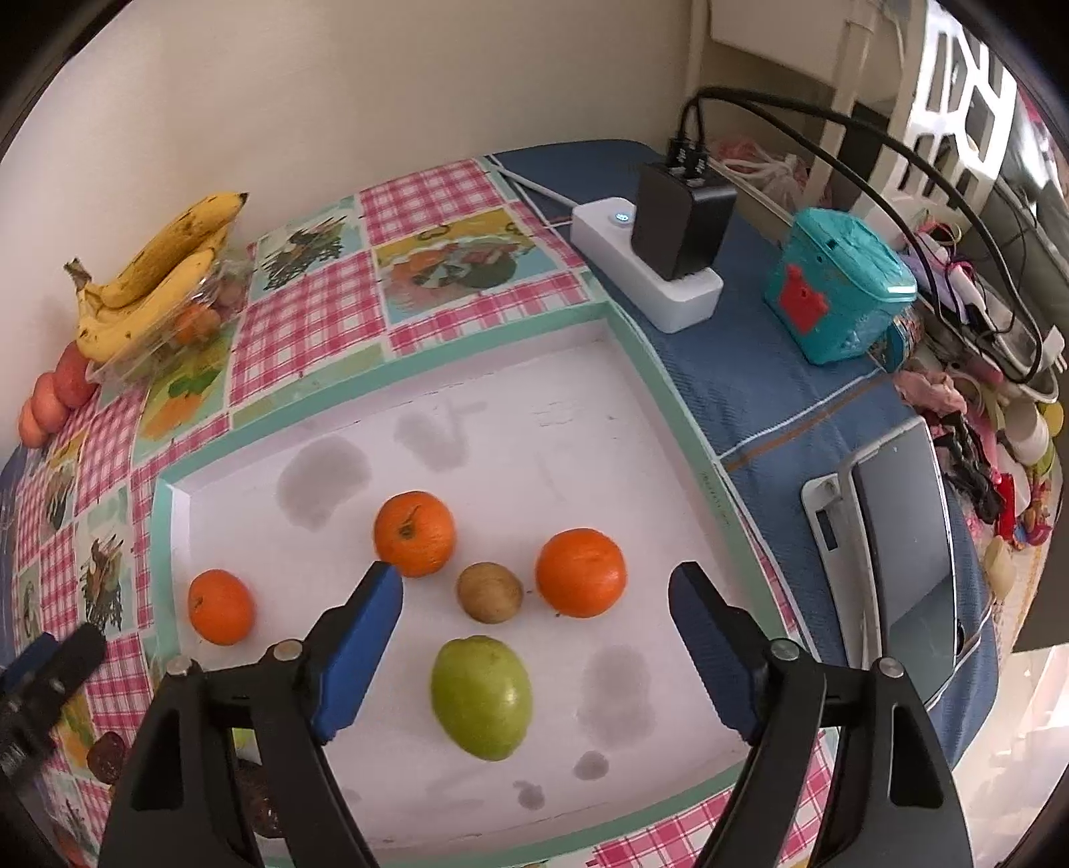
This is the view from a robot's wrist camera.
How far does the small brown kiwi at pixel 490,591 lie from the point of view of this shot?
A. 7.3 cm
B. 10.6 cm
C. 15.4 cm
C
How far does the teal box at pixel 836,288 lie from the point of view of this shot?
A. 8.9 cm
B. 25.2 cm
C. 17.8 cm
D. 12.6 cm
C
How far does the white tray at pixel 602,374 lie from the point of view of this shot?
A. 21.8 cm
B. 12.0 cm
A
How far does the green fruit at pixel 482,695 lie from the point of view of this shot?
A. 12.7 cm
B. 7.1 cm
A
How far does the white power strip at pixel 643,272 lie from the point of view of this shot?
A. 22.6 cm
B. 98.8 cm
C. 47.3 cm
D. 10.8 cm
A
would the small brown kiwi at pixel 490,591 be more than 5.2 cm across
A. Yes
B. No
B
